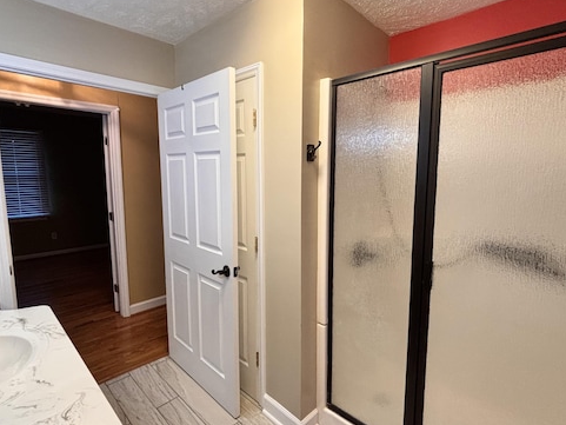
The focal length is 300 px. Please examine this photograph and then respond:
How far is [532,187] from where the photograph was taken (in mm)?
959

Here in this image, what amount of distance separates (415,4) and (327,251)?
1430 mm

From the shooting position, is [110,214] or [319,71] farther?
[110,214]

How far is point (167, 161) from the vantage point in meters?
2.07

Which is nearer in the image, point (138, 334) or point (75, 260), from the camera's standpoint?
point (138, 334)

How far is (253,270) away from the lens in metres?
1.80

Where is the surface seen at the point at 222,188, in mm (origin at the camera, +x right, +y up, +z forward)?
(-314, 127, 1616)

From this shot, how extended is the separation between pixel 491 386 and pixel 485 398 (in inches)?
2.4

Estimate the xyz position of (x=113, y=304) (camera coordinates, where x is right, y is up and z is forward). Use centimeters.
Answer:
(-181, -99, 332)

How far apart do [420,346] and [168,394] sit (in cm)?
161

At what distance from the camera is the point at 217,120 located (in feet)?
5.28

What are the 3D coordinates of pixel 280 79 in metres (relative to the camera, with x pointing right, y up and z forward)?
(0.00, 0.66, 1.47)

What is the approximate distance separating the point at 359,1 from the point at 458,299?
1.57 metres

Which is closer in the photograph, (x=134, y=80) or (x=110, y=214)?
(x=134, y=80)

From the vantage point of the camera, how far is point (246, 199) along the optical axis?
179cm

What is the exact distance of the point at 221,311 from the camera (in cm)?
174

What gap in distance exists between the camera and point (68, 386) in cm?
93

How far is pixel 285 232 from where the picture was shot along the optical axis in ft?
5.12

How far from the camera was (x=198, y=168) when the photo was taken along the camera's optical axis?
1786mm

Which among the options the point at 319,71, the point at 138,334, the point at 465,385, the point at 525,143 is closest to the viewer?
the point at 525,143

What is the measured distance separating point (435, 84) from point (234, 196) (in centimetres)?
104

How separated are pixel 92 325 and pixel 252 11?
9.71 ft

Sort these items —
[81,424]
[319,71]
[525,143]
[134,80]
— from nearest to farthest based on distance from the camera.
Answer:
[81,424], [525,143], [319,71], [134,80]
